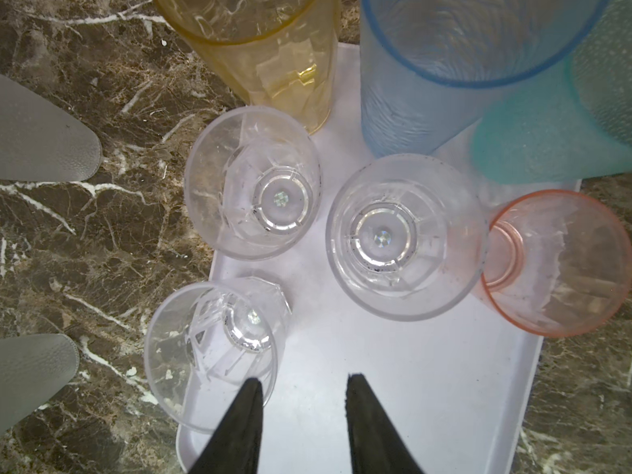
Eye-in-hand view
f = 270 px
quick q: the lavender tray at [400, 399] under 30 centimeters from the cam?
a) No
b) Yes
b
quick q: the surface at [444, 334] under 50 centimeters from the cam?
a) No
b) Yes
b
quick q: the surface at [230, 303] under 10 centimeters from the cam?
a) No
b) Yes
a
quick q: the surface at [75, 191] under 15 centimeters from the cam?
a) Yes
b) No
b
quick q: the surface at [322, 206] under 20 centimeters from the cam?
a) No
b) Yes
a
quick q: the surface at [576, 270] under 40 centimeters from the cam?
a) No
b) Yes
b
